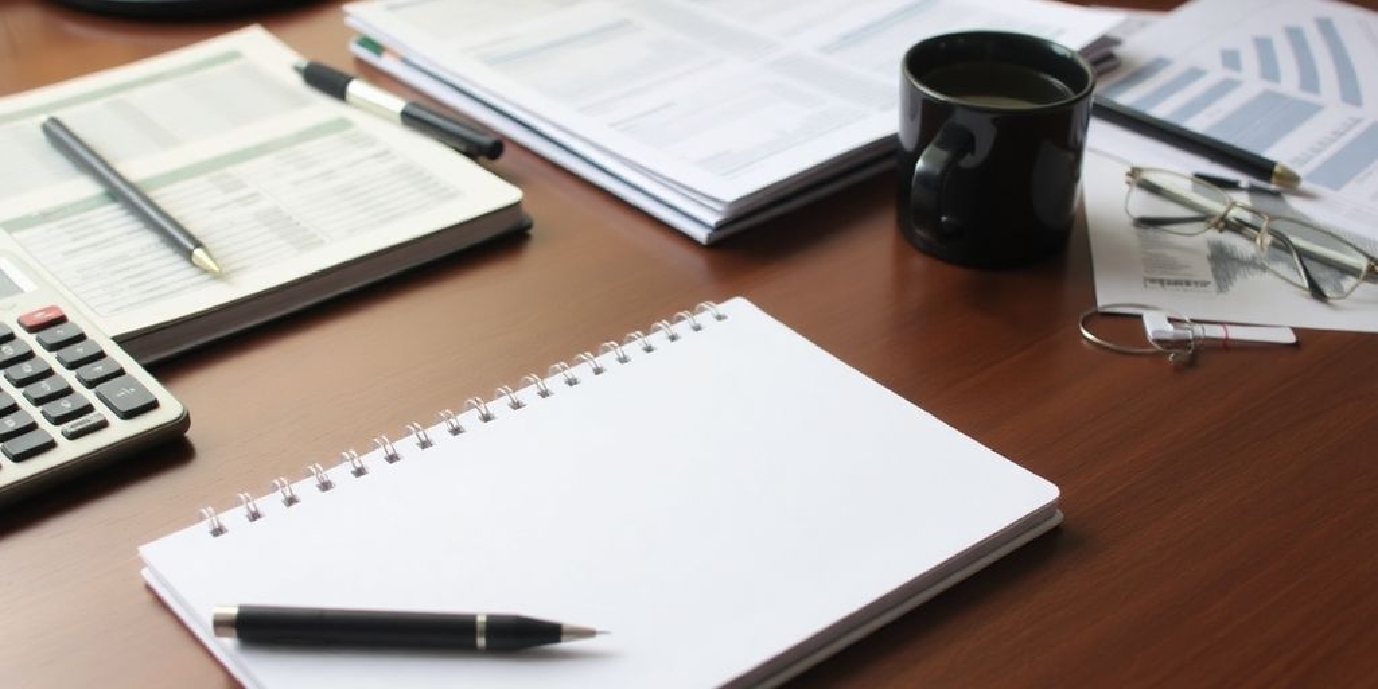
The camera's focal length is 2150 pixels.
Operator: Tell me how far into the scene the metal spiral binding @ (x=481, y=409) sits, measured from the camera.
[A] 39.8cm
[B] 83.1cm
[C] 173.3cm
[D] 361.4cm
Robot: B
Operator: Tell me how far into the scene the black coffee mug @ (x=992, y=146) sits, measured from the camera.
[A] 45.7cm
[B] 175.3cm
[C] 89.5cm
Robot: C
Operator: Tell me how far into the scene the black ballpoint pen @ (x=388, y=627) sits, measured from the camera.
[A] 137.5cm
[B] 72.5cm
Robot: B
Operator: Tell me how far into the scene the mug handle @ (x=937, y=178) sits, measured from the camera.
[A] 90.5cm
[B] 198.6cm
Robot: A
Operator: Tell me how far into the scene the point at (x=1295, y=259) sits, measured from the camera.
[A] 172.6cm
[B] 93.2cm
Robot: B
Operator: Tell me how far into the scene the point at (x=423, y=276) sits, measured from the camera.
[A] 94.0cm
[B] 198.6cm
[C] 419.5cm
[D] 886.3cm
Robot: A
